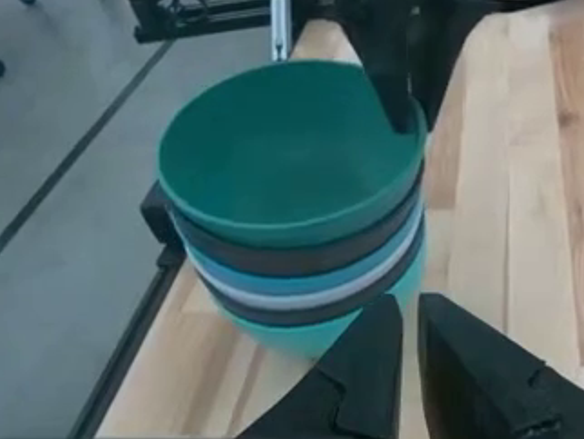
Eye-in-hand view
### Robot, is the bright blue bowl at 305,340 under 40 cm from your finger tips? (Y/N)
Y

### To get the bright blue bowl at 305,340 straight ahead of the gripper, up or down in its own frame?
down

